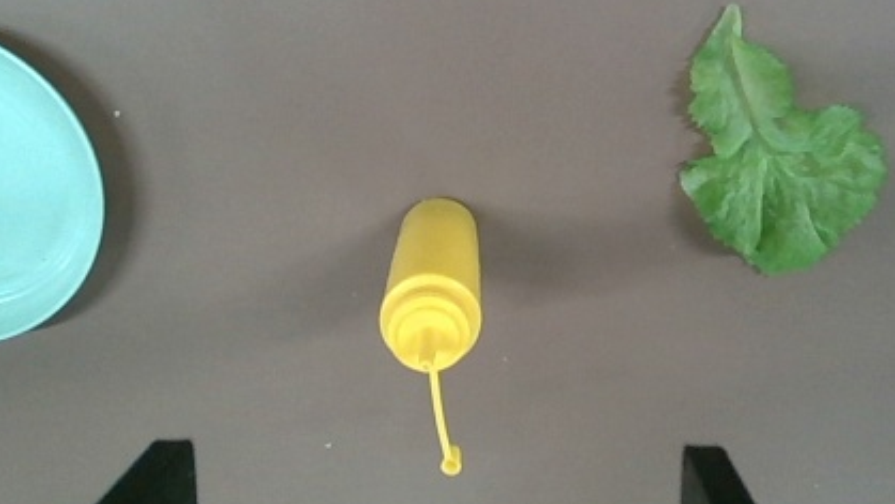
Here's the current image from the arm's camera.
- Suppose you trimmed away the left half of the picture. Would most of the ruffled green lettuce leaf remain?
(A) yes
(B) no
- A
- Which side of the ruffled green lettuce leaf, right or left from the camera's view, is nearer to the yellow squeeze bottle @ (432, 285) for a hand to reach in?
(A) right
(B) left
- B
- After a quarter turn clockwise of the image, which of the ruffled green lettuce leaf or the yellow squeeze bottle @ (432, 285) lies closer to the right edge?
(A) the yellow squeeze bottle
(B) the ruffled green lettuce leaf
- B
